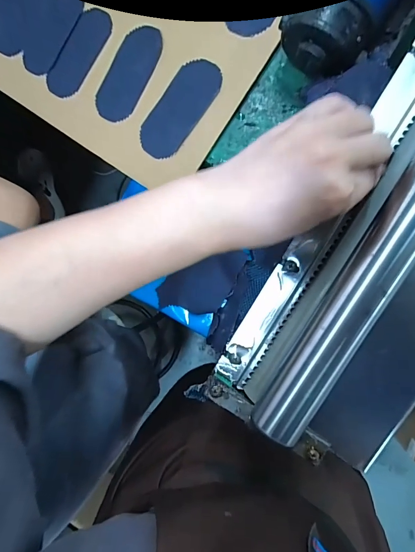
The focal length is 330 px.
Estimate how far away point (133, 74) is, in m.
0.45
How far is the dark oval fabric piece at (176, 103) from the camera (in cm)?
42.5
